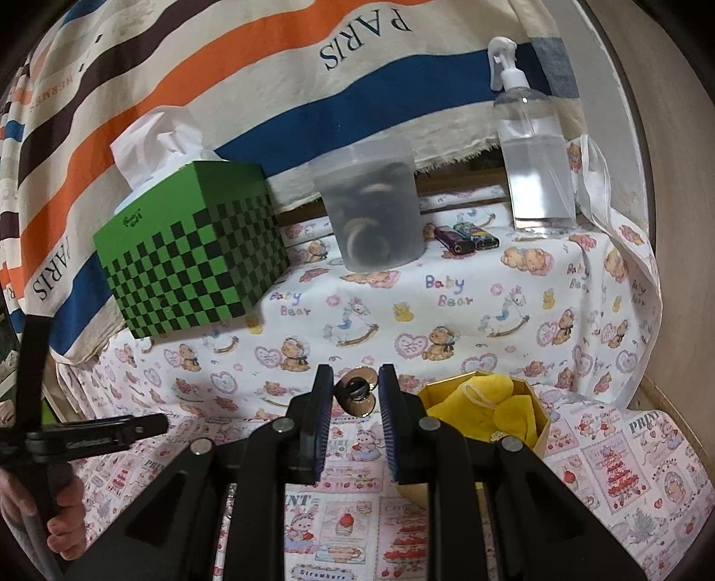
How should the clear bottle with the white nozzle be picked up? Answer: Upright, by its body, avoiding the trigger
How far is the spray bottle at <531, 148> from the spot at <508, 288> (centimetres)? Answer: That's roughly 14.2 cm.
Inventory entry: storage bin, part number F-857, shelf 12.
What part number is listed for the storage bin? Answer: The storage bin's part number is F-857.
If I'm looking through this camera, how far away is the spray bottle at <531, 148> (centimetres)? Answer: Approximately 18.9 cm.
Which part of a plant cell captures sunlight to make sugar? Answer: The chloroplast
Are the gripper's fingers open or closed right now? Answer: Partly open, with a gap between the tips
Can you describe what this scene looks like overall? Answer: Several household items sit on surfaces covered with white fabric printed with teddy bears, hearts and cakes, including a checkered tissue box, a translucent container and a clear bottle with a white trigger top. A striped cloth with the word PARIS on it hangs behind them. Dark gripper fingers reach in from the bottom, and a hand holding a black device shows at the left edge.
